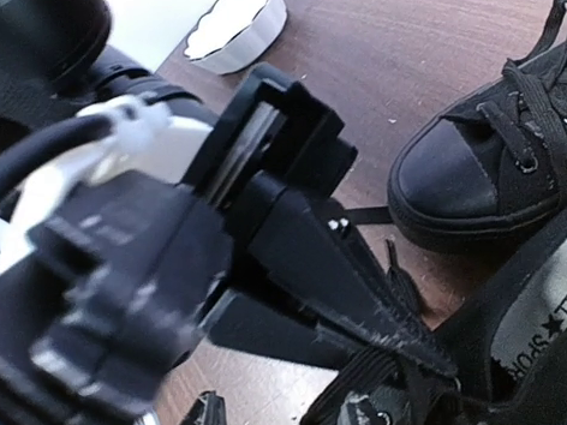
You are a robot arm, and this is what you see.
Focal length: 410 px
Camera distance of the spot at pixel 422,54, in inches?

11.2 inches

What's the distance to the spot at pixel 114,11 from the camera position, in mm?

595 millimetres

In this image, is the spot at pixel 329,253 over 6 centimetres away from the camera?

Yes

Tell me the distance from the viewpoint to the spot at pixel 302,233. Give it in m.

0.107 metres

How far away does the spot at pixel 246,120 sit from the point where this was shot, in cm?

11.4 centimetres

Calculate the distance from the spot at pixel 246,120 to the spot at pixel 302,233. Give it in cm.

3.6 centimetres

